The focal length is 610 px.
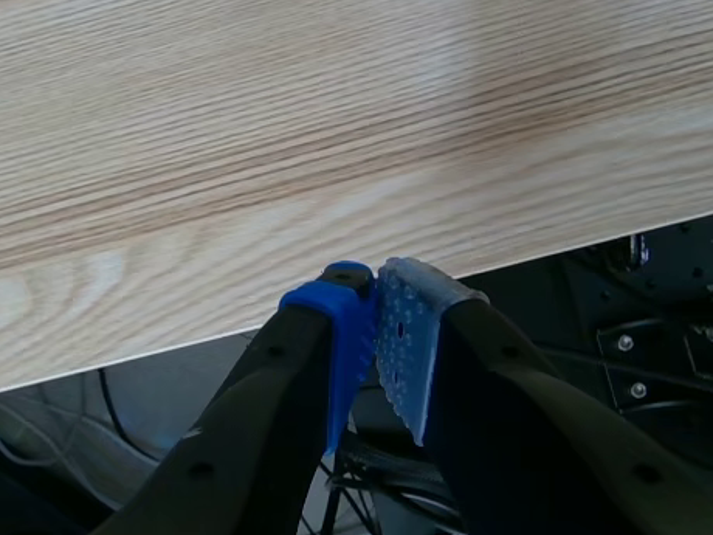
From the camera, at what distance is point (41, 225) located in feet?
0.612

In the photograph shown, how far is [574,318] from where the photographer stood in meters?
0.401

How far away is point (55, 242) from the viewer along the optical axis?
186 mm

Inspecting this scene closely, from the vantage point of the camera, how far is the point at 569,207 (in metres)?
0.184

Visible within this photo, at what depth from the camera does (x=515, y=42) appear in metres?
0.187

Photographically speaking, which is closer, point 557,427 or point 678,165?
point 557,427

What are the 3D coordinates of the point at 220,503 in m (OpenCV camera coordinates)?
(-0.014, 0.024, 0.061)

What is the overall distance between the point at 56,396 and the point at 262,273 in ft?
2.858

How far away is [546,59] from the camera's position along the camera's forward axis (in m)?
0.186

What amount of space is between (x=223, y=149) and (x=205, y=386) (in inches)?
30.66

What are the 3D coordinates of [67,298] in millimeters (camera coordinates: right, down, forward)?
(-90, 10, 185)

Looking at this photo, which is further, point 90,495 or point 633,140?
point 90,495

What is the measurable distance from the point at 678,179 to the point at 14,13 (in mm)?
214

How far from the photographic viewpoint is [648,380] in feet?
1.271

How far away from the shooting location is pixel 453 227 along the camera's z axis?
185 mm

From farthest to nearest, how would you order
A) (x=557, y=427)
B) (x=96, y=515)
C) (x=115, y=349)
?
(x=96, y=515)
(x=115, y=349)
(x=557, y=427)

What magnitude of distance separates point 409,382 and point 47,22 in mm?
169

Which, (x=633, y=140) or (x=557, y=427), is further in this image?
(x=633, y=140)

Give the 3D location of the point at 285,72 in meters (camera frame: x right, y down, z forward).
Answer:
(-0.022, -0.061, 0.188)

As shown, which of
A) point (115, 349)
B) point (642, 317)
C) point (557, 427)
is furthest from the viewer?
point (642, 317)

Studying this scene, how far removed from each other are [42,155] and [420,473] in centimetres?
29.4

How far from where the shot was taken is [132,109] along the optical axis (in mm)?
188
